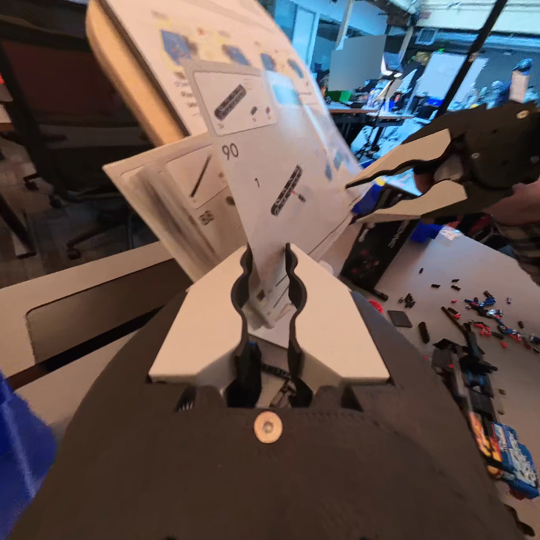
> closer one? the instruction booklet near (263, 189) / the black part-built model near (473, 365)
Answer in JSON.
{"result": "instruction booklet"}
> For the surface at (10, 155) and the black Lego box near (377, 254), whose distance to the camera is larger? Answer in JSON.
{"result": "surface at (10, 155)"}
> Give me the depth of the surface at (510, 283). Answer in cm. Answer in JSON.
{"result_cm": 53.1}
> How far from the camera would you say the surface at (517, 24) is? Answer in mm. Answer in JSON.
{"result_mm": 4163}
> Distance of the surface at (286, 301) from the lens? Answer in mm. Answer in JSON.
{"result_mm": 168}
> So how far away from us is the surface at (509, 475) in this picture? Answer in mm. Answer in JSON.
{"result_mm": 209}
